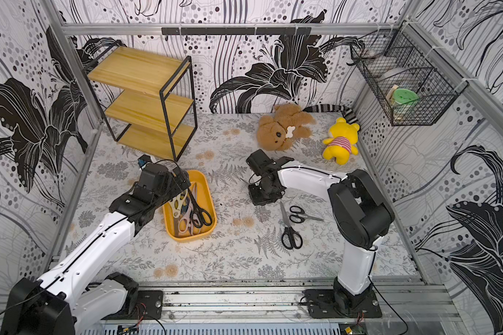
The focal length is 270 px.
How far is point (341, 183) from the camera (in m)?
0.545
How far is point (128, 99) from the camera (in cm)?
105.2
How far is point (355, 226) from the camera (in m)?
0.502
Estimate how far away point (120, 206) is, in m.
0.576
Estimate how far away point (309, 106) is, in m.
1.249
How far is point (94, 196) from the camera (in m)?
0.984
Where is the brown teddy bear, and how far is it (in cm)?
(277, 132), 103.5 cm
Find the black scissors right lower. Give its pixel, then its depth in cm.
(290, 238), 87.3 cm
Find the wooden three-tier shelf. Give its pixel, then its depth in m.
(142, 94), 0.817 m
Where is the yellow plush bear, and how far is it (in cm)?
(344, 136), 106.3 cm
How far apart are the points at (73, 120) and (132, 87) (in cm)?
39.7
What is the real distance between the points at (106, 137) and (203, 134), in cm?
41.8
